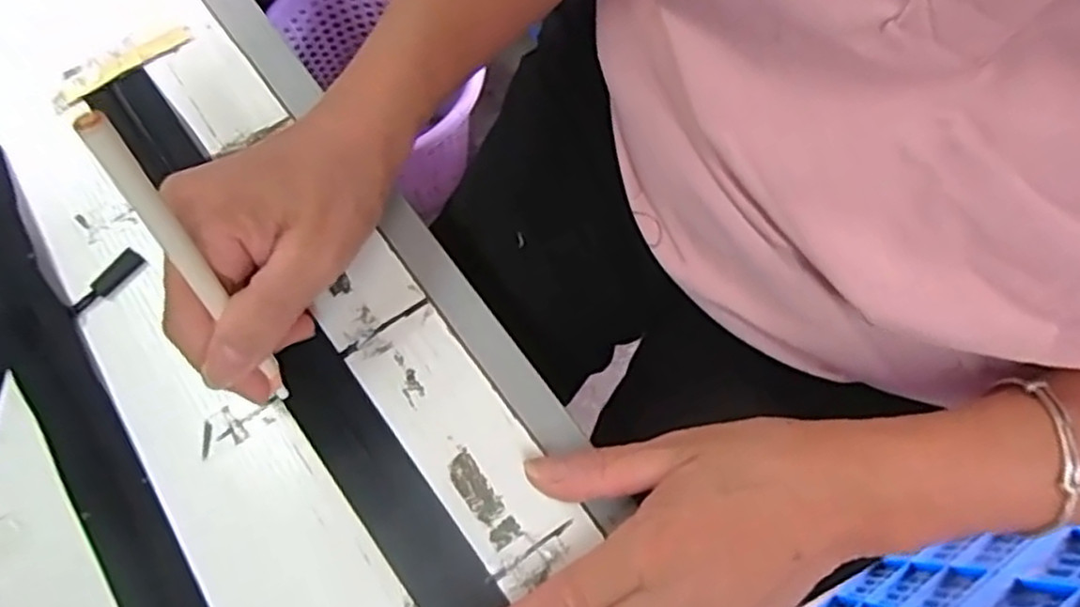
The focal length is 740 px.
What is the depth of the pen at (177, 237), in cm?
26.4
